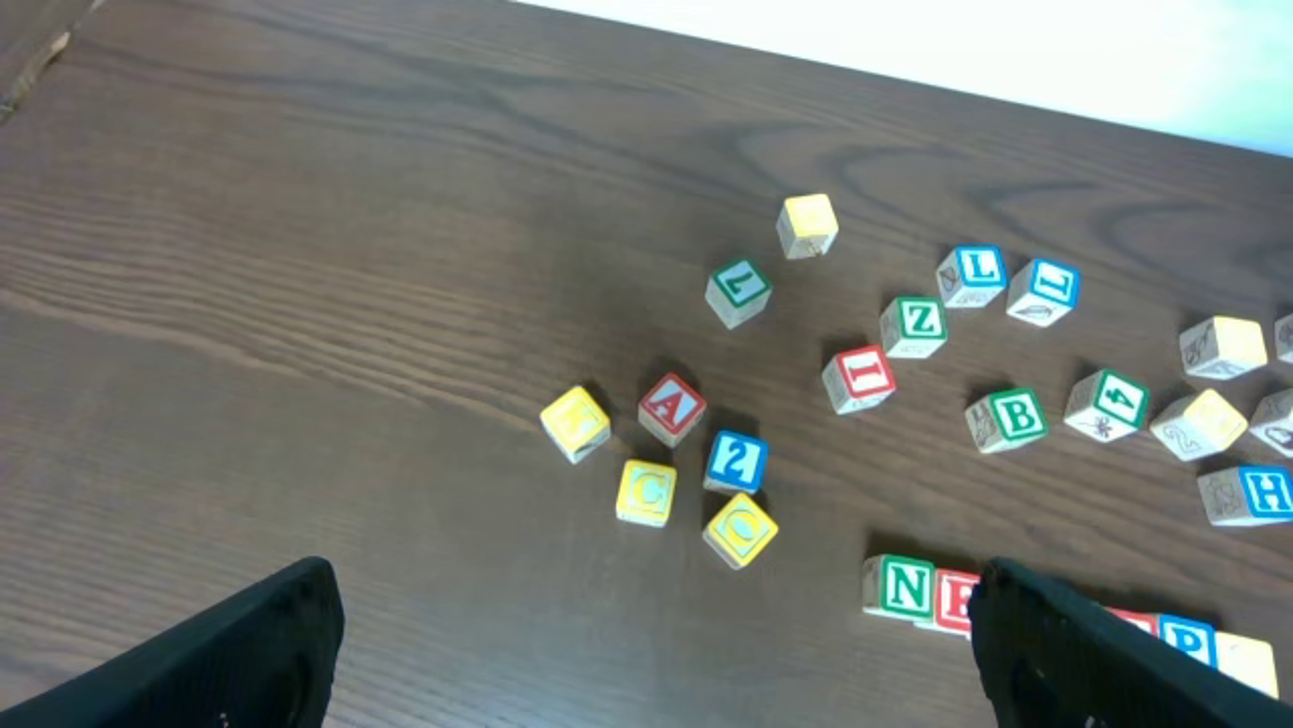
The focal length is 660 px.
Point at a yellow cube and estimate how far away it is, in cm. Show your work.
Position in the image: (649, 478)
Edges: (640, 523), (652, 464)
Size in the image = √((652 - 640)² + (523 - 464)²) = 60 px
Physical size ≈ 3.3 cm
Distance from the camera = focal length × physical size / size in the image = 660 × 3.3 / 60 = 36.3 cm
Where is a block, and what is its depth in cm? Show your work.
Position in the image: (1047, 282)
Edges: (1035, 325), (1053, 261)
Size in the image = √((1053 - 1035)² + (325 - 261)²) = 66 px
Physical size ≈ 4.4 cm
Distance from the camera = focal length × physical size / size in the image = 660 × 4.4 / 66 = 44.0 cm
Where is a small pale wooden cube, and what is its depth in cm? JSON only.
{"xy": [1201, 425], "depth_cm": 39.4}
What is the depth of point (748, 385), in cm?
42.6
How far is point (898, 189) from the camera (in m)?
0.488
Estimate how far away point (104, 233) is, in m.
0.450
